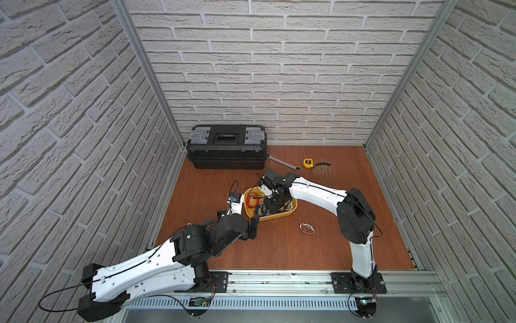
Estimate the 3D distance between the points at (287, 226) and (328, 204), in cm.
40.3
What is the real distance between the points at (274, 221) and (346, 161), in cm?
57.3
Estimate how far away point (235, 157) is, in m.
1.008
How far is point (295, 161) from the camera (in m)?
1.154
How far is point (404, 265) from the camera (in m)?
0.803
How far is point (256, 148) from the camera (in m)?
0.980
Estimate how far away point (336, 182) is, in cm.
106.2
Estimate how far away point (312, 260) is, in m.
0.813
